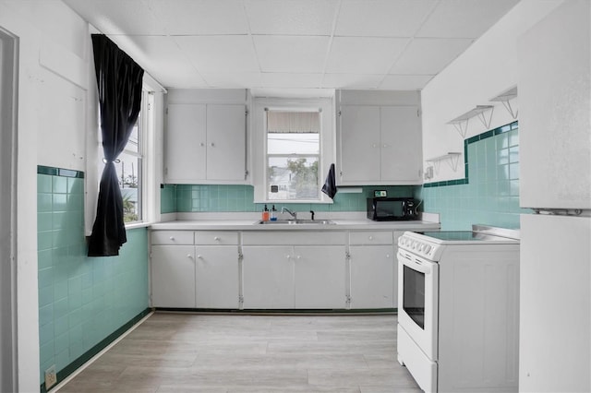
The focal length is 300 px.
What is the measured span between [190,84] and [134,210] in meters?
1.48

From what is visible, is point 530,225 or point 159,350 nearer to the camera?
point 530,225

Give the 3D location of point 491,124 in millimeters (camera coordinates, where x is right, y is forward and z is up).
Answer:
(1442, 2225, 533)

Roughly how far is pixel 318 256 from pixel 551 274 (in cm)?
224

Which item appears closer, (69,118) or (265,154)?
(69,118)

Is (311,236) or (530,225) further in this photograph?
(311,236)

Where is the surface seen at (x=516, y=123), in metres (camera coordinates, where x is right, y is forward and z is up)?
(1.42, 1.95, 0.47)

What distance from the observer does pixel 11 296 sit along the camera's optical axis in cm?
152

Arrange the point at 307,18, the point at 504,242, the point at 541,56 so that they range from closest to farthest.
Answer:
the point at 541,56 → the point at 504,242 → the point at 307,18

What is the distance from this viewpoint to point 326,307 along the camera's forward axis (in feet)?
10.2

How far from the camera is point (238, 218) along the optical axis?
3.73 m

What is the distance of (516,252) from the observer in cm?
171

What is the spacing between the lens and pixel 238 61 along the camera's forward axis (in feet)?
9.09

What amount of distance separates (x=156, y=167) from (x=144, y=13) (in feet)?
5.24

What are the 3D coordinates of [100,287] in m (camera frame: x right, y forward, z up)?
(-1.49, 2.30, -0.69)

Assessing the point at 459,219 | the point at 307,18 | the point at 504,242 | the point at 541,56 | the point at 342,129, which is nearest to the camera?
the point at 541,56

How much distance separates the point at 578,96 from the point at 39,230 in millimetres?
2506

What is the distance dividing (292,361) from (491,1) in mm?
2802

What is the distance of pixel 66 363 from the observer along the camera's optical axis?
1973 millimetres

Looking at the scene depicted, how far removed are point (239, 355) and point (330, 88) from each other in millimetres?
2801

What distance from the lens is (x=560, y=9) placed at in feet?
3.10

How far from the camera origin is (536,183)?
1.05 m

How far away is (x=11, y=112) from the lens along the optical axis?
60.6 inches
